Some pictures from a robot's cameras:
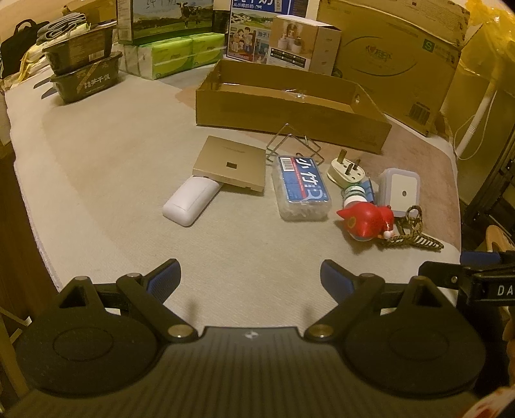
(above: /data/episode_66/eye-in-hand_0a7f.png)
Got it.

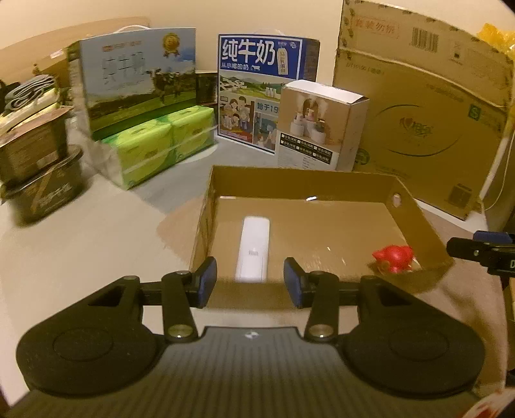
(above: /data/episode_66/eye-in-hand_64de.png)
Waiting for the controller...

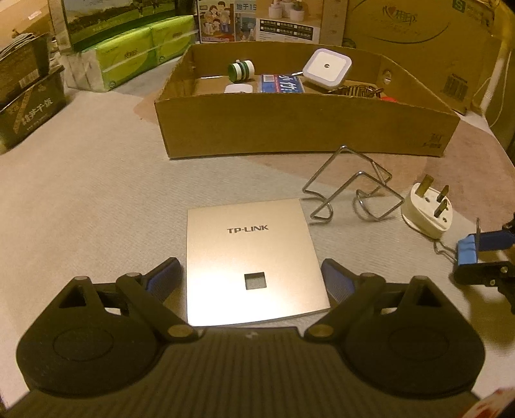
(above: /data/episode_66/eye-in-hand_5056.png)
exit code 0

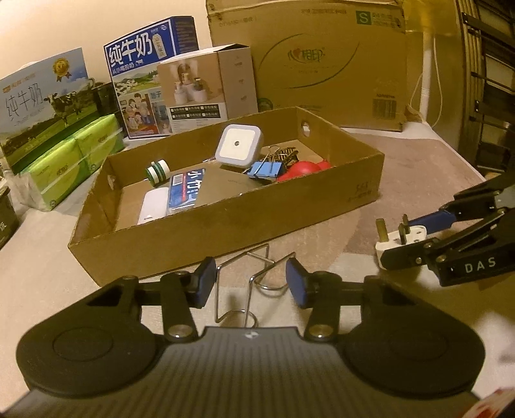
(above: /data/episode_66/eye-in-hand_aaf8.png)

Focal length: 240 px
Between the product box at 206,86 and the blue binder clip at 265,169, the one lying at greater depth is the product box.
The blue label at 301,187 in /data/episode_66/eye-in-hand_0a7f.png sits 10.5 in from the camera.
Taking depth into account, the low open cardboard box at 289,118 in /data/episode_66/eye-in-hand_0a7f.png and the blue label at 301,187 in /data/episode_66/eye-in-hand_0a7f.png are 6.0 in apart.
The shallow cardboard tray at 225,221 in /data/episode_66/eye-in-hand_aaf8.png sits 8.1 in from the camera.
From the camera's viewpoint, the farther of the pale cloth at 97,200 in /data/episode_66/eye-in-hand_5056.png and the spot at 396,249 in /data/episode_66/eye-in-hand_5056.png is the pale cloth at 97,200 in /data/episode_66/eye-in-hand_5056.png.
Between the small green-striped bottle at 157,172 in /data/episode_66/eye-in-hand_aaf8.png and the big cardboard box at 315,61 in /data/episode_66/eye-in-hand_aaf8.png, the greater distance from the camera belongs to the big cardboard box.
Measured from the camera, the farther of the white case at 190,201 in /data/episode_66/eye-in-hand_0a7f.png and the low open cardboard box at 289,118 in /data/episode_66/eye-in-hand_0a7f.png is the low open cardboard box.
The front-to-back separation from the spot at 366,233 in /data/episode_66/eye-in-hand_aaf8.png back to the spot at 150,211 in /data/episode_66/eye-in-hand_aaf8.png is 1.9 in.
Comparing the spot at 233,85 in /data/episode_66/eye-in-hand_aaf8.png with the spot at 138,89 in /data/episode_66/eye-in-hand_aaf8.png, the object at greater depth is the spot at 138,89 in /data/episode_66/eye-in-hand_aaf8.png.
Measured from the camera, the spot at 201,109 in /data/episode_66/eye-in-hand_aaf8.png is 15.2 in away.
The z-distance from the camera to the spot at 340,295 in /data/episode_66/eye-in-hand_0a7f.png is 4.2 in.
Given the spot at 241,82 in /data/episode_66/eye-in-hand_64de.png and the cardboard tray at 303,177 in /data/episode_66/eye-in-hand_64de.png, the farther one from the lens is the spot at 241,82 in /data/episode_66/eye-in-hand_64de.png.
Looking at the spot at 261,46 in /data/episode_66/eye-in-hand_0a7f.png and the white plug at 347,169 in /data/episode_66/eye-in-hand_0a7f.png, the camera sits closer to the white plug at 347,169 in /data/episode_66/eye-in-hand_0a7f.png.
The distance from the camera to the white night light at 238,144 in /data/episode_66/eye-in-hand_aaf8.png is 13.6 in.
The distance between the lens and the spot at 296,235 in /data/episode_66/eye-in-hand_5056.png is 6.4 in.
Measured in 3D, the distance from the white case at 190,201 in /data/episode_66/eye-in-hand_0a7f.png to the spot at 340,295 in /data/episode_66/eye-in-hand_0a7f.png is 7.5 in.
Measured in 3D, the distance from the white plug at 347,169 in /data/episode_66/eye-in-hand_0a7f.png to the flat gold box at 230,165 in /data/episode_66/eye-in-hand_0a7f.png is 6.5 in.
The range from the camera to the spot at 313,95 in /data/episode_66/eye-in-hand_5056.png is 7.0 in.
